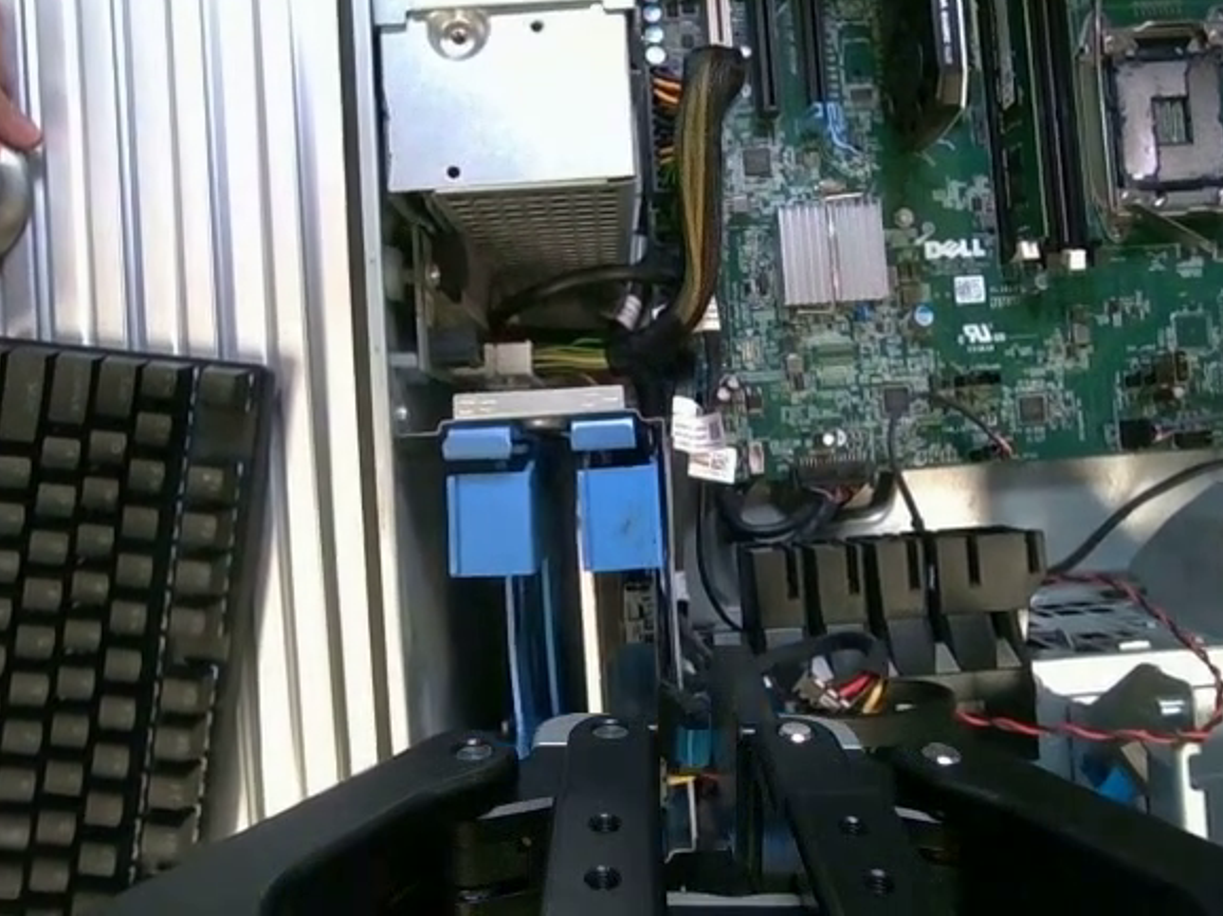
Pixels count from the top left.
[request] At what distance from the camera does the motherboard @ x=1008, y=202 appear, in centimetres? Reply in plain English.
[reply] The motherboard @ x=1008, y=202 sits 35 cm from the camera.
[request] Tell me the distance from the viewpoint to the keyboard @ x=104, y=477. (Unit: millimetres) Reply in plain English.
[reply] The keyboard @ x=104, y=477 lies at roughly 338 mm from the camera.
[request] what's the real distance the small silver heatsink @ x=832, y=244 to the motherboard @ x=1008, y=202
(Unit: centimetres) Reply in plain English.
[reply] A string stretched from the small silver heatsink @ x=832, y=244 to the motherboard @ x=1008, y=202 would measure 8 cm.
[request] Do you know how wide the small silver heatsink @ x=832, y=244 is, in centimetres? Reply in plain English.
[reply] A gripper closing on the small silver heatsink @ x=832, y=244 needs an opening of about 4 cm.
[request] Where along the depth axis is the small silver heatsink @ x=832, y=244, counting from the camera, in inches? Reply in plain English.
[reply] From the lens, the small silver heatsink @ x=832, y=244 is about 14 in away.
